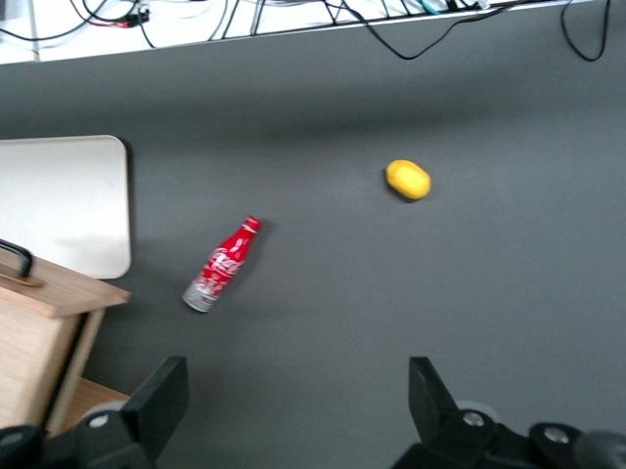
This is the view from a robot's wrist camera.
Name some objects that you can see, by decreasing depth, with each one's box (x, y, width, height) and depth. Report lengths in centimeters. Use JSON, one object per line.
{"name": "white tray", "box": [0, 136, 131, 143], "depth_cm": 71.1}
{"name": "red coca-cola bottle", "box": [183, 216, 79, 97], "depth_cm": 65.1}
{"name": "yellow lemon", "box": [385, 160, 46, 40], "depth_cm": 64.8}
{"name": "wooden box", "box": [0, 249, 129, 185], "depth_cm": 41.0}

